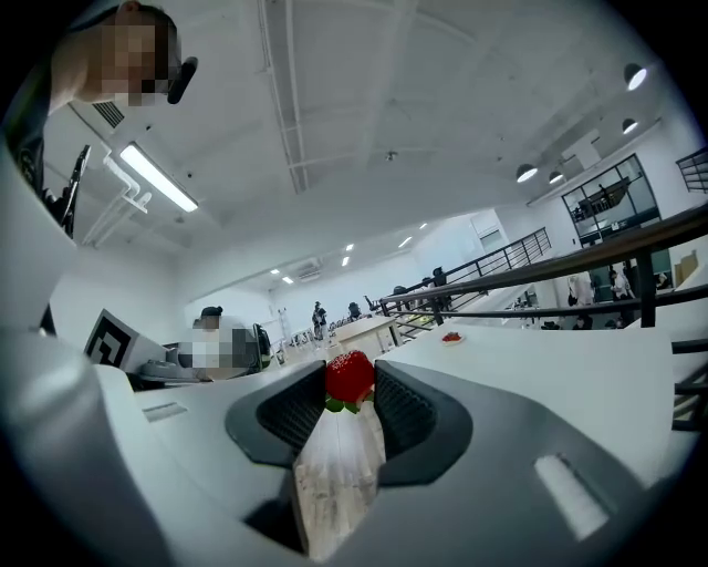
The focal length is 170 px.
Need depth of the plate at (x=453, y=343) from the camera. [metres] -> Approximately 0.76 meters
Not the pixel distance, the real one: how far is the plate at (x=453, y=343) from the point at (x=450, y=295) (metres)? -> Approximately 0.47 meters
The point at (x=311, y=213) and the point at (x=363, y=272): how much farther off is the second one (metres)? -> Approximately 3.32 meters
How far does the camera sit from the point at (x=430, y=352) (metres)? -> Approximately 0.80 meters
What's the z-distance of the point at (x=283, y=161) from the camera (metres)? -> Approximately 2.11 meters
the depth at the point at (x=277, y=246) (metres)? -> Approximately 2.72 meters
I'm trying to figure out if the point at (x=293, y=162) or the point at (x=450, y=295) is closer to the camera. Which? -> The point at (x=450, y=295)
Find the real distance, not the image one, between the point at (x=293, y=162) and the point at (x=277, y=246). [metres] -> Approximately 1.41 meters
